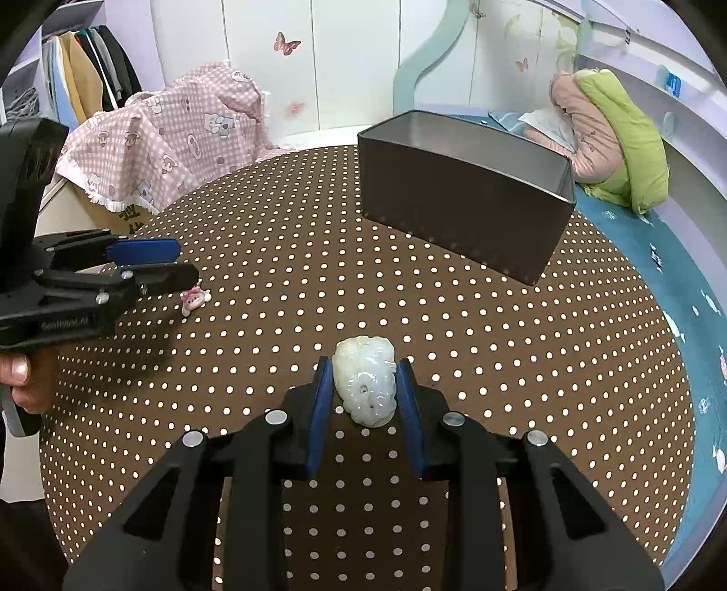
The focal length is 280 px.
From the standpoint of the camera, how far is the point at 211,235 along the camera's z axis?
21.7cm

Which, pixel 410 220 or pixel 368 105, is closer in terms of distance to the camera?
pixel 410 220

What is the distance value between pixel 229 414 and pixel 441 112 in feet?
5.141

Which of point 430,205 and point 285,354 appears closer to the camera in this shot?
point 285,354

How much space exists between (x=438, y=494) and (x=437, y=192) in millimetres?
166

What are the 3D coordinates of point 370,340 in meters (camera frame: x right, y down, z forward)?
(0.004, 0.021, 0.131)

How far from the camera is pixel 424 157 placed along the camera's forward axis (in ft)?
0.489

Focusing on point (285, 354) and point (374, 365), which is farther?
point (285, 354)

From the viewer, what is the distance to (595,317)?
5.79 inches

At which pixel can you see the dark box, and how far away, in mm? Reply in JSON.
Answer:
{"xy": [464, 191], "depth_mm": 151}

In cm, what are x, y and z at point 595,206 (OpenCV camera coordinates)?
(86.4, -33.5, 73.3)

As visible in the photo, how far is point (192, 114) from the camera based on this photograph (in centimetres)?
62.1

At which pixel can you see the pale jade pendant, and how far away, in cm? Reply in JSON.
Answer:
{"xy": [365, 384], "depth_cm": 11.5}

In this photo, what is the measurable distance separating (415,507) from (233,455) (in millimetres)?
81

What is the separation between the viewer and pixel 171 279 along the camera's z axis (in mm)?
139

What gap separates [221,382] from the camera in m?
0.135

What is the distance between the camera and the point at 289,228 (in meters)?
0.212

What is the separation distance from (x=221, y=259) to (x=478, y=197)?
0.607 ft

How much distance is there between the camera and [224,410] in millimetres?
125
